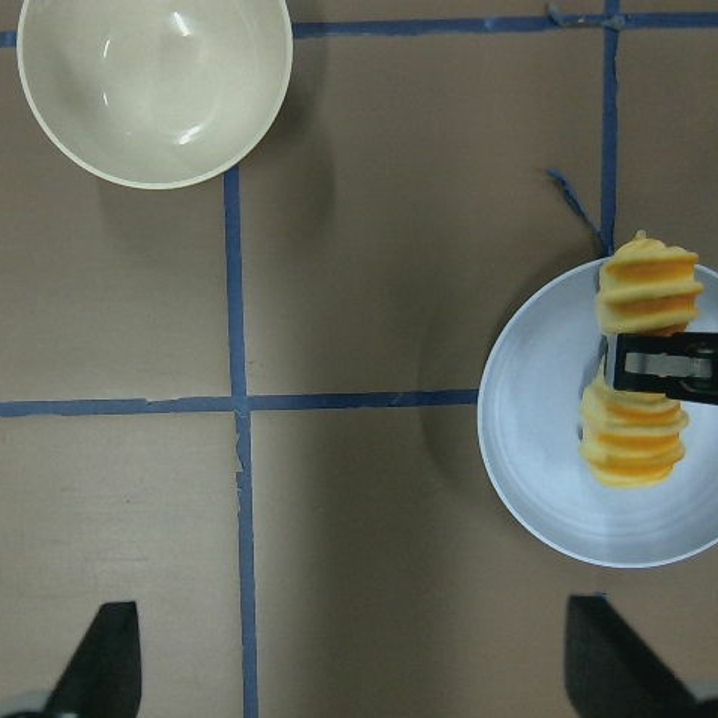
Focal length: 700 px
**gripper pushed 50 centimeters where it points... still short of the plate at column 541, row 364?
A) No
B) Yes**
A) No

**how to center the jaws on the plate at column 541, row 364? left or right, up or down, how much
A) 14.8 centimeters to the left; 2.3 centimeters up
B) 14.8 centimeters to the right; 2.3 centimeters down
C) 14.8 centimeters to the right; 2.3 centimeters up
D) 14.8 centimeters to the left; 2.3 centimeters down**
C) 14.8 centimeters to the right; 2.3 centimeters up

